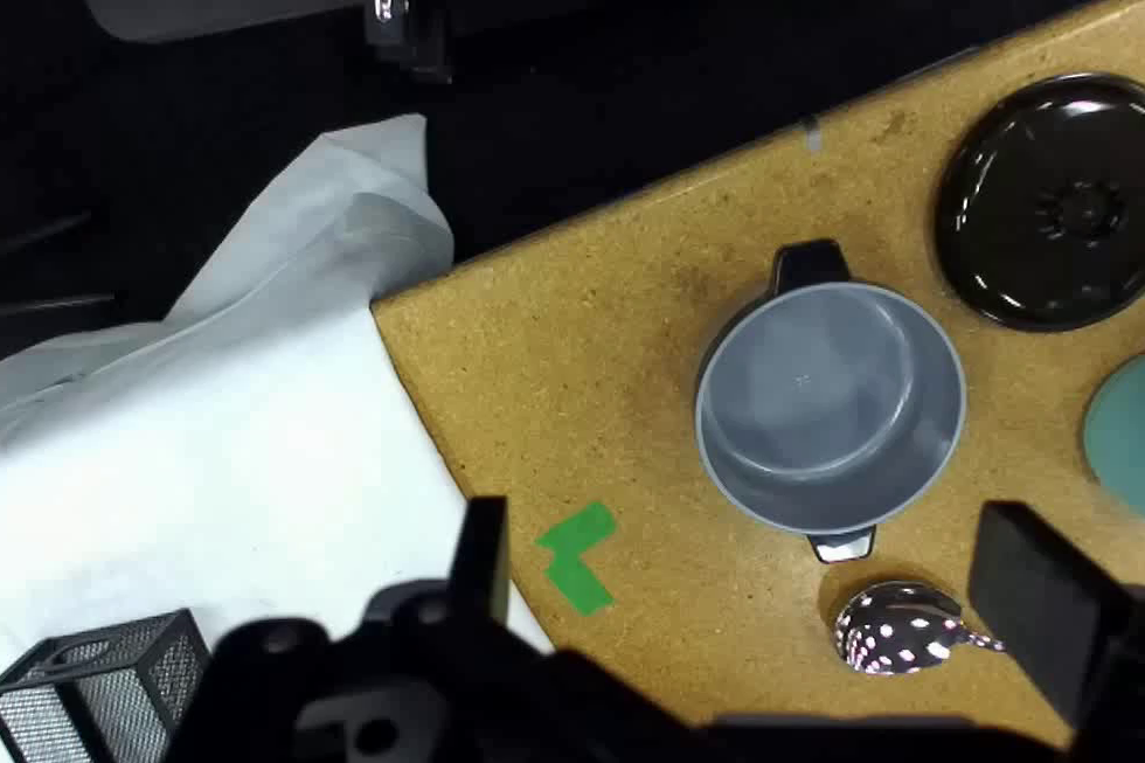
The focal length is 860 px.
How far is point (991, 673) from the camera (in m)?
0.53
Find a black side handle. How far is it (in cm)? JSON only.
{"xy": [806, 261], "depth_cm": 38.2}
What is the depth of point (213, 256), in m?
1.15
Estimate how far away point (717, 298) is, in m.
0.45
